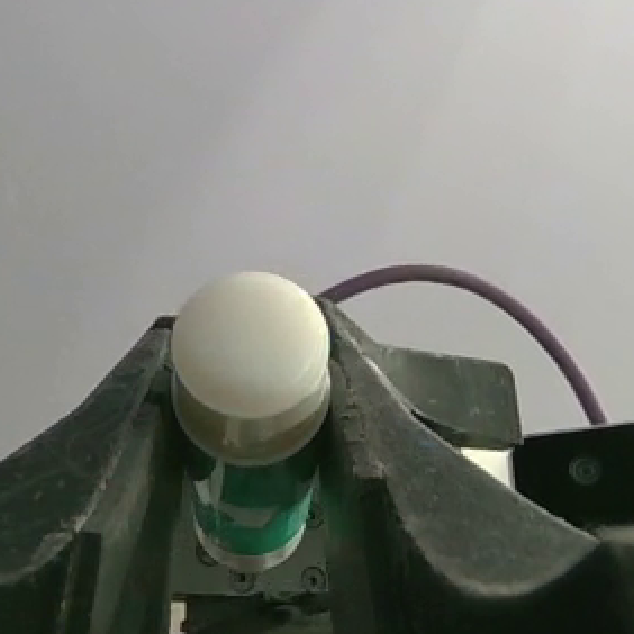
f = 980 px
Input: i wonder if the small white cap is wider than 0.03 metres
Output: No
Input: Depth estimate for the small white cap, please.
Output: 0.106 metres
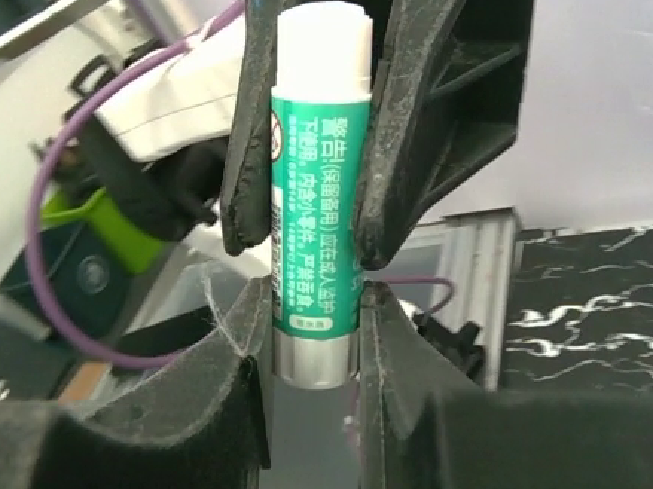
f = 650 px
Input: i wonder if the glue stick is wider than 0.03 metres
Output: No
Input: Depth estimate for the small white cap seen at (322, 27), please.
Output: 0.109 metres
